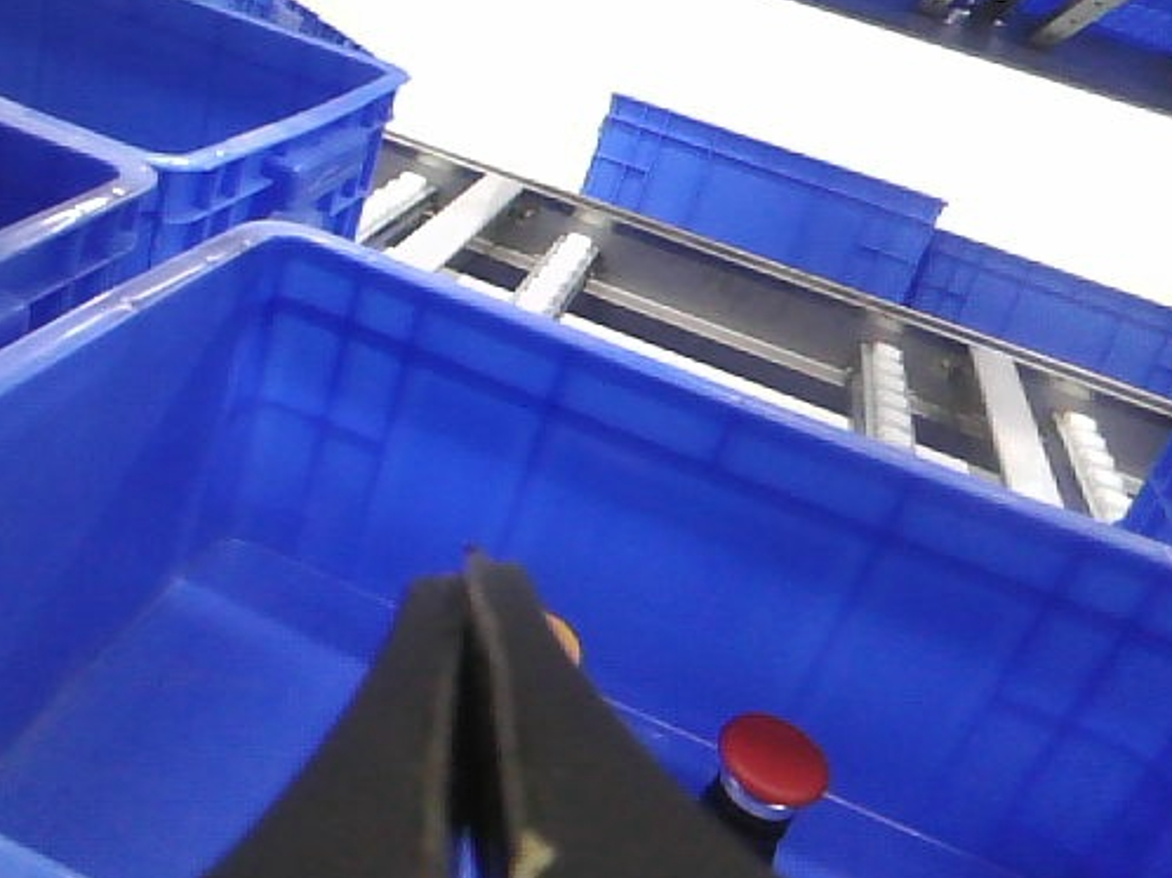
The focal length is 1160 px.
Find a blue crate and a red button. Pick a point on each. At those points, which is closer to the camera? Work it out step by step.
Blue crate: pixel (721, 184), depth ≈ 148.2 cm
Red button: pixel (768, 754), depth ≈ 41.2 cm
Comparison: 41.2 < 148.2
Closer to the camera: red button
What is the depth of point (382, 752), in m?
0.08
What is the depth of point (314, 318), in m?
0.49
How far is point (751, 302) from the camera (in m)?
1.13
